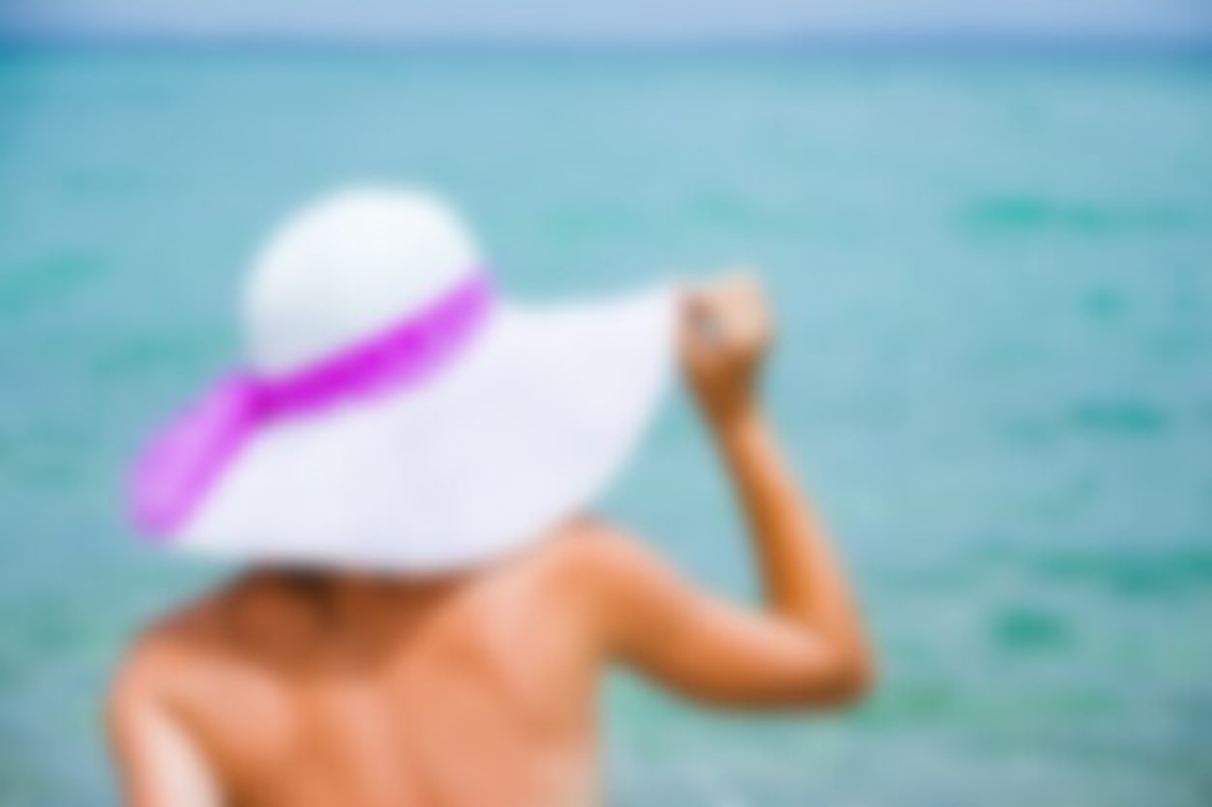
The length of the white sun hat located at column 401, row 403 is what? About 43 centimeters
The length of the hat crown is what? About 19 centimeters
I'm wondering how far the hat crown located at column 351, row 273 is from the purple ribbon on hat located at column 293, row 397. About 11 centimeters
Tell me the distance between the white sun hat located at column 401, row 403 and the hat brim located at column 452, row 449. About 5 centimeters
